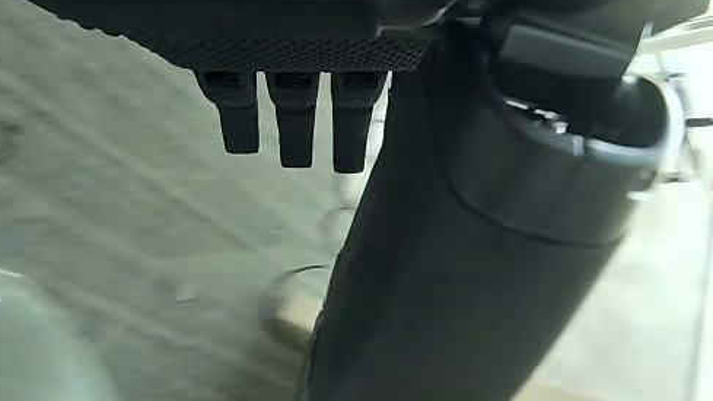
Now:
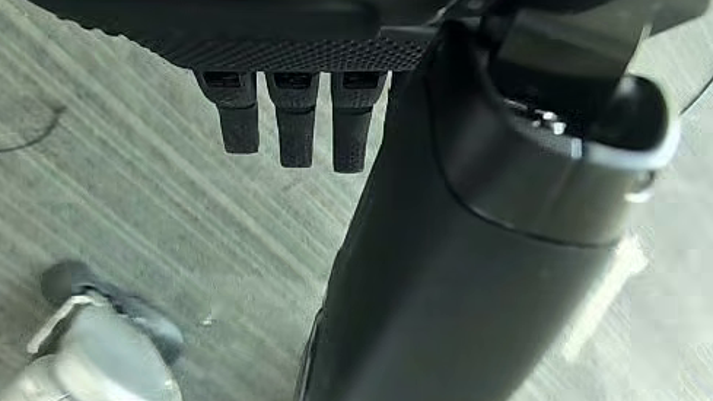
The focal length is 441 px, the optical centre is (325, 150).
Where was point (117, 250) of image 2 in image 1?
[89, 250]
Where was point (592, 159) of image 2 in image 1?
on the gripper
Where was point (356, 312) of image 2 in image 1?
on the gripper
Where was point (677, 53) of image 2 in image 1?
hidden
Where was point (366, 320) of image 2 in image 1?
on the gripper
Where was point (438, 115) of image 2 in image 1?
on the gripper
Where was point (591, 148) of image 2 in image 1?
on the gripper
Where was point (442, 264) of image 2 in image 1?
on the gripper
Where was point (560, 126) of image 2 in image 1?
on the gripper
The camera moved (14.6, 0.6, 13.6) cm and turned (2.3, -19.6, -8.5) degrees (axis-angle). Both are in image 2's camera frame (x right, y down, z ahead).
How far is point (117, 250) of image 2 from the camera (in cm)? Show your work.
In image 1: (89, 250)
Lens distortion: small
Corrected for the turn = (89, 250) rotated by (-2.3, 19.6, 8.5) degrees = (246, 235)
Shift in x = 246 - 117 = 129 px
Pixels from centre = 246 - 325 = -79 px
Depth = (focal length * move right - pixels from centre * move ahead) / shift = (441 * 14.6 - (-79) * 13.6) / 129 = (6438.6 - (-1074.4)) / 129 = 7513 / 129 = 58.2 cm
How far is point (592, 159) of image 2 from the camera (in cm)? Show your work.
In image 1: it moves with the camera, so can't triangulate
Estimated depth: about 5.0 cm
